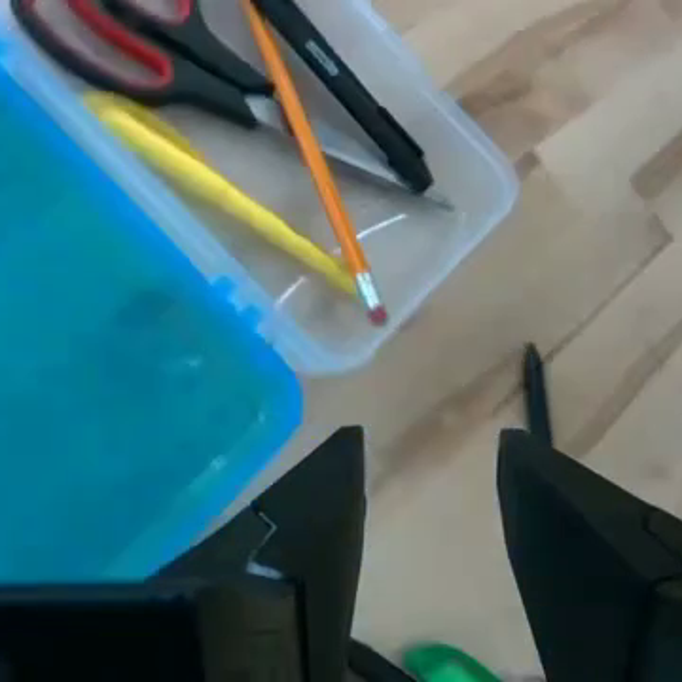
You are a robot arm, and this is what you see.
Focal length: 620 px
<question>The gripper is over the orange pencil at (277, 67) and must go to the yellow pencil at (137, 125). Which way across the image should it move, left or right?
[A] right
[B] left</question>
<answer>B</answer>
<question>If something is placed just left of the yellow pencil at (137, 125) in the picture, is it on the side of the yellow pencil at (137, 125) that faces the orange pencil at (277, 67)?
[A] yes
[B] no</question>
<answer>B</answer>
